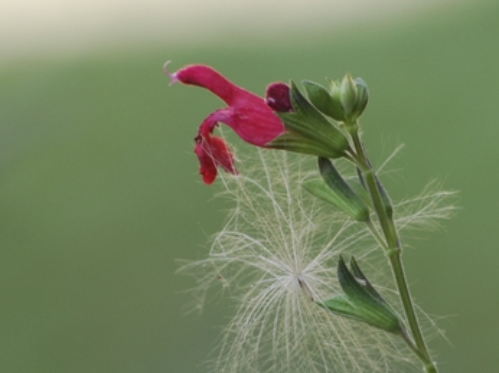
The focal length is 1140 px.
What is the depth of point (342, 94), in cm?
15.9
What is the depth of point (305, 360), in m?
0.200
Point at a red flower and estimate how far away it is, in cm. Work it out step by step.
Pixel: (234, 115)
Endpoints: (205, 183), (245, 90)
Apparent size = √((245 - 205)² + (183 - 90)²) = 101 px
Physical size ≈ 1.5 cm
Distance = focal length × physical size / apparent size = 1140 × 1.5 / 101 = 16.9 cm
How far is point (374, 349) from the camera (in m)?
0.195
